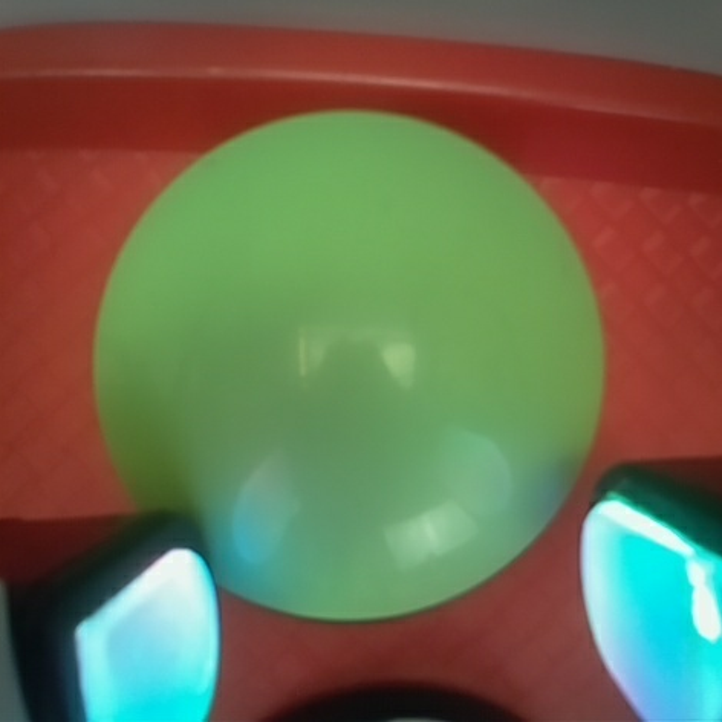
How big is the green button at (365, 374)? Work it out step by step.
Real size ≈ 6.9 cm
Opposite edges: (169, 186), (535, 538)
Apparent size = √((535 - 169)² + (538 - 186)²) = 508 px
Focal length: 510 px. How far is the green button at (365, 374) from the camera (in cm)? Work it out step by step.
Depth = focal length × real size / apparent size = 510 × 6.9 / 508 = 6.9 cm
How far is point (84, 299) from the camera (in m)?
0.10
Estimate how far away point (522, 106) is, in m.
0.09
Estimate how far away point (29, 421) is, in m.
0.09
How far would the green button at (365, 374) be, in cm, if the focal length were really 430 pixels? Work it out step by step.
Depth = focal length × real size / apparent size = 430 × 6.9 / 508 = 5.8 cm
